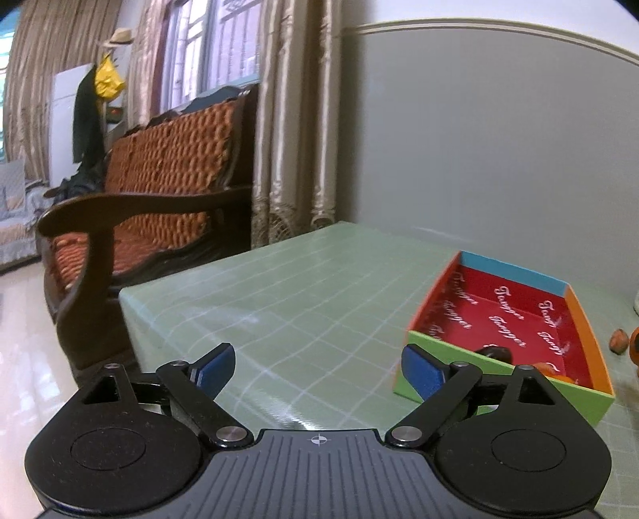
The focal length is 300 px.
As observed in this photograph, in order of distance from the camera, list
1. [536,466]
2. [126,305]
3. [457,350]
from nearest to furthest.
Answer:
[536,466], [457,350], [126,305]

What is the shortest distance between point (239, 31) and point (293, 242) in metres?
1.312

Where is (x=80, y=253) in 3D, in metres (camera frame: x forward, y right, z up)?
(0.693, -0.727, 0.068)

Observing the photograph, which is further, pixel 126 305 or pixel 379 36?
pixel 379 36

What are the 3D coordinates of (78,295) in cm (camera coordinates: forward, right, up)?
(47.9, -50.8, -4.1)

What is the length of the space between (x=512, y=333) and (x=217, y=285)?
35.4 cm

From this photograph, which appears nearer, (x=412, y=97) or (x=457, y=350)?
(x=457, y=350)

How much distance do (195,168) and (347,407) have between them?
87.1cm

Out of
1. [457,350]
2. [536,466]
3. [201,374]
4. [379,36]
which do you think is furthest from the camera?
[379,36]

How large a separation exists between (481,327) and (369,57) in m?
0.685

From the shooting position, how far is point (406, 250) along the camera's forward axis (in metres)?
0.547

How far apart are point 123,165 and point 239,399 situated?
5.509ft

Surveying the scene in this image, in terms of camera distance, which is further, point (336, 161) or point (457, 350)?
point (336, 161)

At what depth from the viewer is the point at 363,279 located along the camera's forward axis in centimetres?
40.2

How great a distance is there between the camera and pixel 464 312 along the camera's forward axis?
324 millimetres

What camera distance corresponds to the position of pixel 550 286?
0.982ft

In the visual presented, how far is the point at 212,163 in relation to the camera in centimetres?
78.1

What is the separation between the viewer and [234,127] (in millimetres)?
743

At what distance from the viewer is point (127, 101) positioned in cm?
141.4

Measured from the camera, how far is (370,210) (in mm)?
731

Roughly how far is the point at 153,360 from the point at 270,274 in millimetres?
186

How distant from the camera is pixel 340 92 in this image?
0.678 meters

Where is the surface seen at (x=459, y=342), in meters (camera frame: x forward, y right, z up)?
(0.268, 0.140, -0.066)
